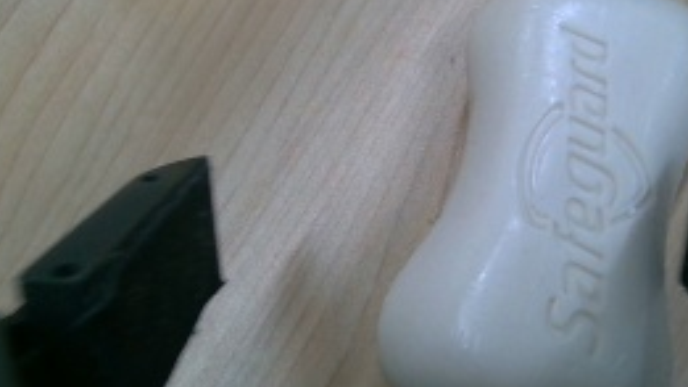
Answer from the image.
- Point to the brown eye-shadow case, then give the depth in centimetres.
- This image doesn't seem to have a brown eye-shadow case in it.
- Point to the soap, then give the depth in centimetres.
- [560, 219], 9.6 cm
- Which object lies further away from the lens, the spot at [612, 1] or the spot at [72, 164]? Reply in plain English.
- From the camera's viewpoint, the farther of the spot at [612, 1] and the spot at [72, 164] is the spot at [72, 164].
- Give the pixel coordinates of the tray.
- I don't see any tray in this image.
